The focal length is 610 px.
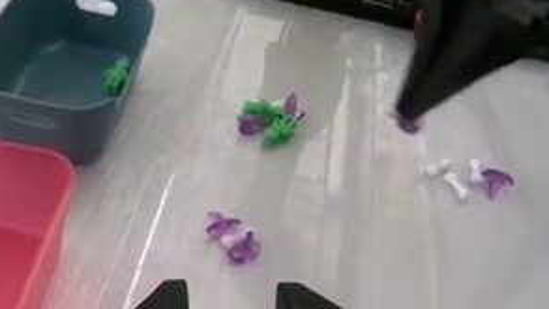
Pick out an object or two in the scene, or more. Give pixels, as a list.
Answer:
- teal bin (10, 83)

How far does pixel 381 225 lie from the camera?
1.434 ft

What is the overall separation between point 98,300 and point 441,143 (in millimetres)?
312

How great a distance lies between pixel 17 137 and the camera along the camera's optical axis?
0.38 meters

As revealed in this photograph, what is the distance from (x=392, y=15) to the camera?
63.9cm

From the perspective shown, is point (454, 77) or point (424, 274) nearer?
point (454, 77)

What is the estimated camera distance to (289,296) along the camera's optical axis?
10.0 cm

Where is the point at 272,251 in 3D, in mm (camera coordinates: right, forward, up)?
(-2, 396, -64)

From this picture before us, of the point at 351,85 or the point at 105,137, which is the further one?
the point at 351,85

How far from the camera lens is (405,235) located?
43.5cm

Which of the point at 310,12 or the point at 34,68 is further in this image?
the point at 310,12

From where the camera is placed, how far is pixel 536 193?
50.1cm

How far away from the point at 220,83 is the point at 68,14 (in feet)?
0.45

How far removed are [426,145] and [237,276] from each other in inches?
8.51

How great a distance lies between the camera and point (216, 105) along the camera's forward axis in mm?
492

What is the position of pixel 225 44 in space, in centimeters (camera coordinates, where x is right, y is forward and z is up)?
(-4.6, 55.7, 9.9)

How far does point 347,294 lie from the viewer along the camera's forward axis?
38.6cm

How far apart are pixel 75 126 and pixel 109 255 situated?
86 millimetres
